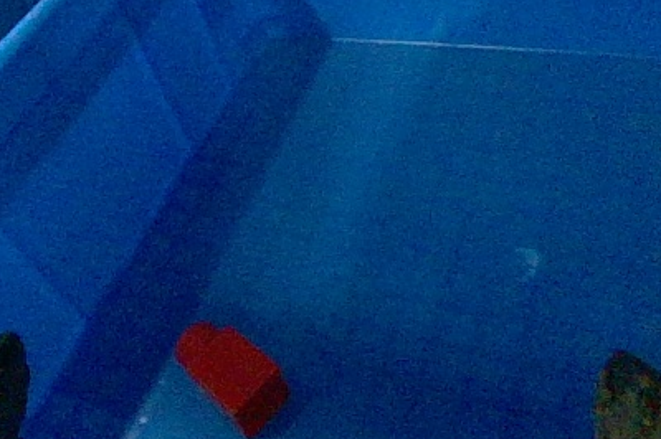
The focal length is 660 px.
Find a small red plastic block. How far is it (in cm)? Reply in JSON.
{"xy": [233, 375], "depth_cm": 33.1}
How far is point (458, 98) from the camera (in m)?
0.442
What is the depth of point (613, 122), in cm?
40.4
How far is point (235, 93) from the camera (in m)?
0.510
